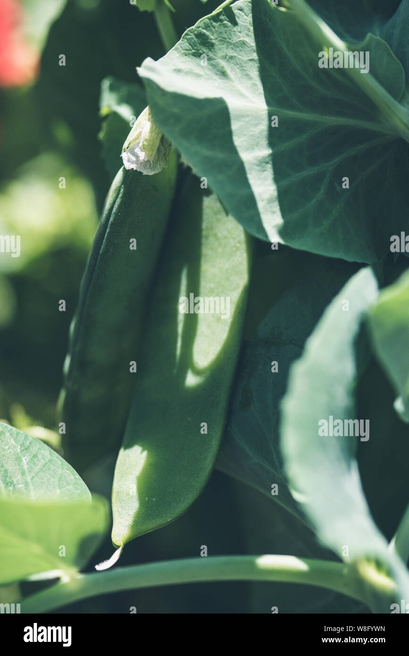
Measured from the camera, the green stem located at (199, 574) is 15.5 cm away.
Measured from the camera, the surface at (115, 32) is 23.7 cm away.
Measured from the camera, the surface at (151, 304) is 19.5 cm away.
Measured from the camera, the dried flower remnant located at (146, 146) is 17.6 cm away.
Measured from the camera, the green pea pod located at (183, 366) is 18.7 cm away.
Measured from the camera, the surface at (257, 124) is 17.2 cm away.
